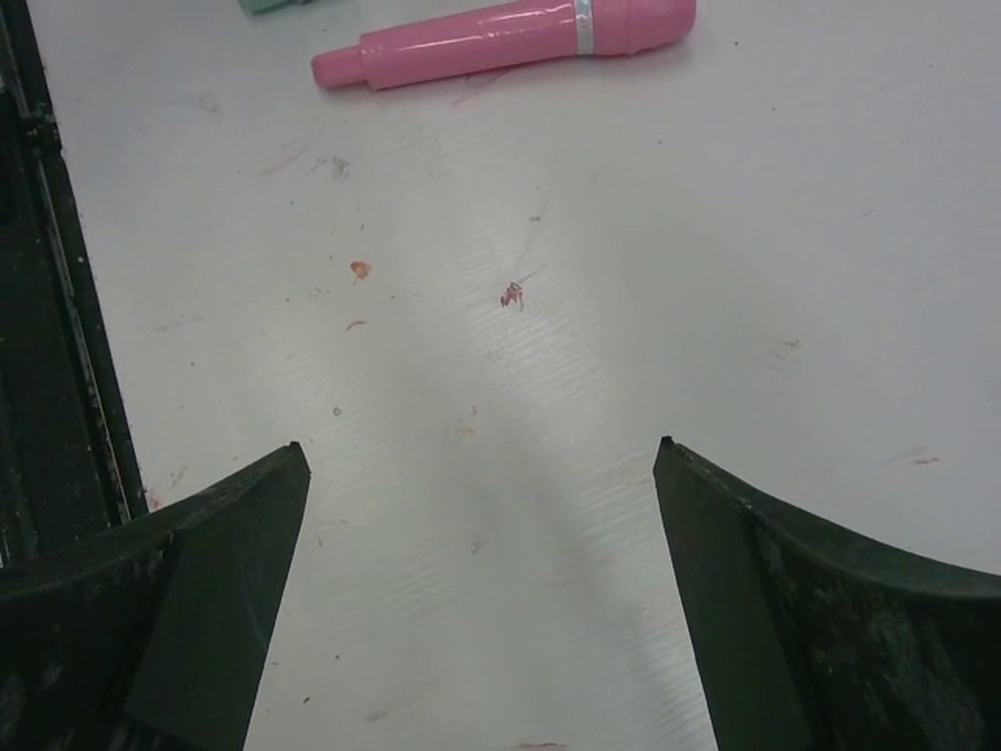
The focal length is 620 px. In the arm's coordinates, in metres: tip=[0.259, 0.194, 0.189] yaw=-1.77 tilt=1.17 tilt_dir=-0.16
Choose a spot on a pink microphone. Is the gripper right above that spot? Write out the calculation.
Pink microphone: at (523, 32)
Spot straight below the gripper: (520, 517)
Offset right in the image ≈ 0.008 m
Offset up in the image ≈ 0.277 m
Image right, in the arm's axes = (cos(yaw), sin(yaw)) = (cos(-1.77), sin(-1.77)) = (-0.198, -0.980)
Image up, in the arm's axes = (-sin(yaw), cos(yaw)) = (0.980, -0.198)
Move = offset right × image right + offset up × image up = 0.008 × (-0.198, -0.980) + 0.277 × (0.980, -0.198) = (0.270, -0.063) m
New position = tip + move = (0.259, 0.194) + (0.270, -0.063) = (0.529, 0.131) m
Length of the move = √(0.270² + (-0.063)²) = 0.277 m
Lined up (within 0.02 m)? 0.277 ≥ 0.02, so no
